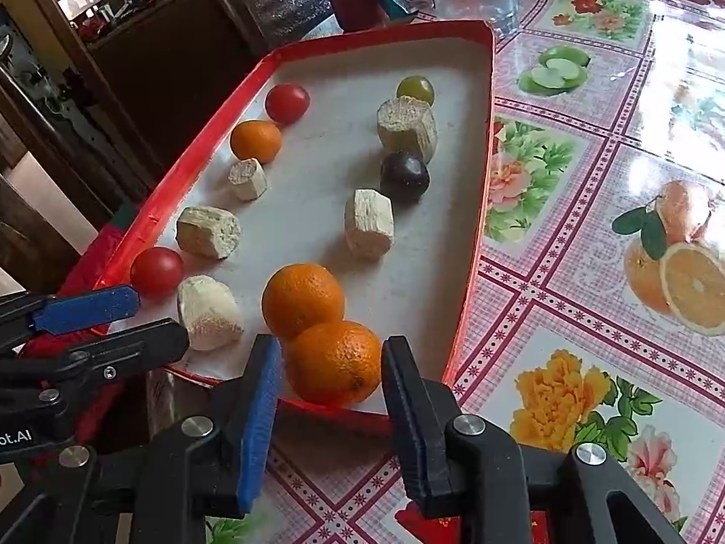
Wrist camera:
In the camera's frame, moving the dark fruit at 403,175 to where the green fruit at 414,86 is takes 19mm to the right, 67mm up and 49mm forward.
The red-rimmed tray at 418,291 is offset from the dark fruit at 403,175, in the camera's directions, by 2mm to the right, 56mm down and 25mm back.
